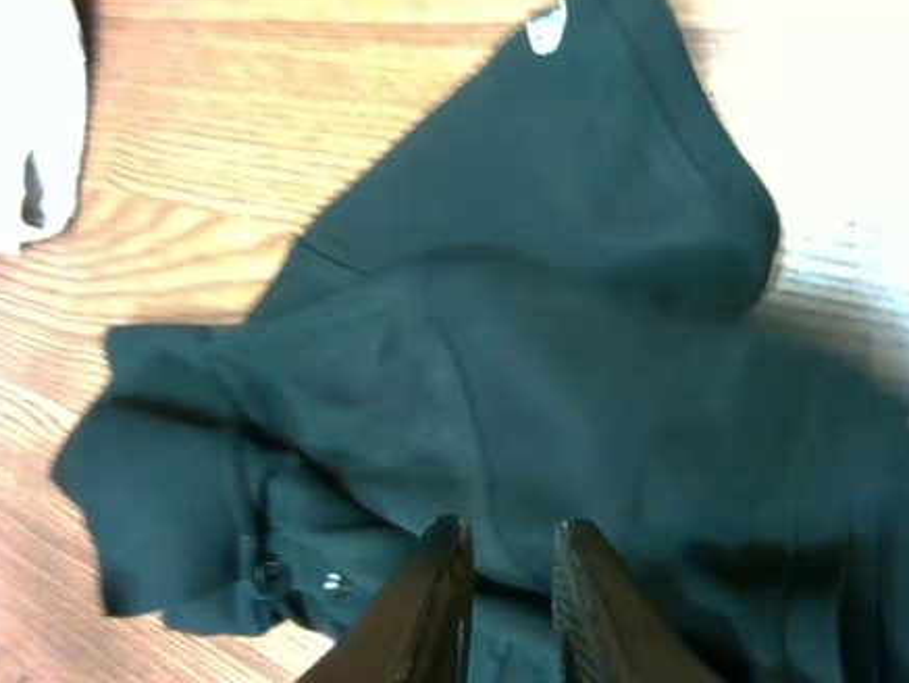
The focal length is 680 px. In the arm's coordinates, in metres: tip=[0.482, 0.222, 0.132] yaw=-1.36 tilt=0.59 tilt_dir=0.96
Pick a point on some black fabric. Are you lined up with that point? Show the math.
Black fabric: pixel (500, 363)
Spot straight below the gripper: (683, 415)
Error right in the picture ~ -0.063 m
Error up in the picture ~ 0.013 m
Picture right, in the arm's axes = (cos(yaw), sin(yaw)) = (cos(-1.36), sin(-1.36)) = (0.209, -0.978)
Picture up, in the arm's axes = (-sin(yaw), cos(yaw)) = (0.978, 0.209)
Move = error right * picture right + error up * picture up = -0.063 * (0.209, -0.978) + 0.013 * (0.978, 0.209) = (0.000, 0.064) m
New position = tip + move = (0.482, 0.222) + (0.000, 0.064) = (0.482, 0.286) m
Distance to move = sqrt(0.000**2 + 0.064**2) = 0.064 m
Lined up (within 0.02 m)? 0.064 >= 0.02, so no
